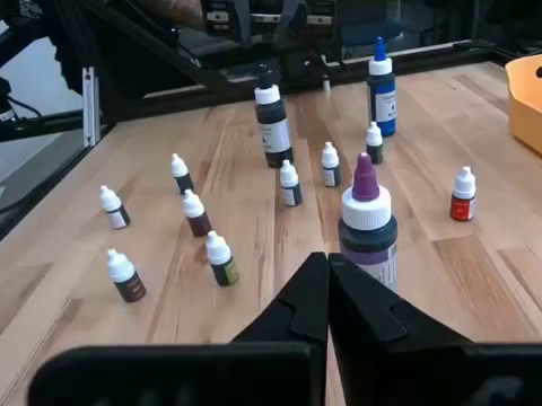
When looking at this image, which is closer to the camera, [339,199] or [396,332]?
[396,332]

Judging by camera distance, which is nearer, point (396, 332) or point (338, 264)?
point (396, 332)

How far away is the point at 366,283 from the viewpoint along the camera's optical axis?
8.1 cm

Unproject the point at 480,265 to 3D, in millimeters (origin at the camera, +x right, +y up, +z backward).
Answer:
(157, -47, -263)

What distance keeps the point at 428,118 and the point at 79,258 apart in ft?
1.50

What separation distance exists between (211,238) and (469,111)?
1.350 feet

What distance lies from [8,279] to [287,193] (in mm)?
280

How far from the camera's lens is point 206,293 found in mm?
296

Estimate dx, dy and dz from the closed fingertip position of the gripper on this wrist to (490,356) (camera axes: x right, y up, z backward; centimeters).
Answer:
(0.3, 0.4, 7.4)

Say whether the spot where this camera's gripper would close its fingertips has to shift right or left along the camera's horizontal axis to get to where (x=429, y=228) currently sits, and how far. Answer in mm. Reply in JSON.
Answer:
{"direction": "right", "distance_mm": 120}

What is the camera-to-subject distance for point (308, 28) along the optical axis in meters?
0.50

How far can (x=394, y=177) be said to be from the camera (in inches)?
15.17

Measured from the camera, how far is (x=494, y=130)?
0.43 metres

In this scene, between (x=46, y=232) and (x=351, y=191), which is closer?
(x=351, y=191)

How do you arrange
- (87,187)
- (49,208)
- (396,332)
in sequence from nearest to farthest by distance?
(396,332)
(49,208)
(87,187)

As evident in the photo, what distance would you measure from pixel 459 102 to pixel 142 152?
0.48 metres

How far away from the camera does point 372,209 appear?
0.628 feet

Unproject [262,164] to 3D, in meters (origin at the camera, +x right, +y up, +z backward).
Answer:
(-0.010, 0.050, -0.468)

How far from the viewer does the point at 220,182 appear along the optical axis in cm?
44.8

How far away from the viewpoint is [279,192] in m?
0.40

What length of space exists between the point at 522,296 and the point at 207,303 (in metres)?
0.23

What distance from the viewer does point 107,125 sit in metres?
0.74

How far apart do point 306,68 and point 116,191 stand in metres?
0.40

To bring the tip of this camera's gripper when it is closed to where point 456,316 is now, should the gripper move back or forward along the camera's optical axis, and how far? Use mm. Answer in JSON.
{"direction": "forward", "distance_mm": 124}

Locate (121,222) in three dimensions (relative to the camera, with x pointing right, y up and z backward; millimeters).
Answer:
(-159, -21, -401)

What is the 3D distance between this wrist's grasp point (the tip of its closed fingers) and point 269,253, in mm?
217

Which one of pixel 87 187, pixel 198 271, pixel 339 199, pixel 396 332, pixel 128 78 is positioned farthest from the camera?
pixel 128 78
